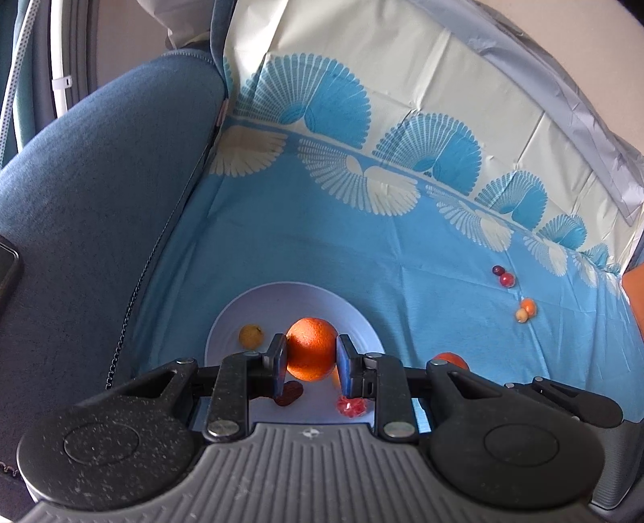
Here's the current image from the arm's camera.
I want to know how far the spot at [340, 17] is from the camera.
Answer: 39.1 centimetres
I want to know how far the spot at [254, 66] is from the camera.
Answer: 43.5 centimetres
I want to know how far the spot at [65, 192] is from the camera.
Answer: 17.1 centimetres
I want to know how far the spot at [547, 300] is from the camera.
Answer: 54.1 centimetres
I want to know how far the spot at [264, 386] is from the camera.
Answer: 9.9 centimetres
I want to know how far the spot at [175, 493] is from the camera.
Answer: 3.8 centimetres
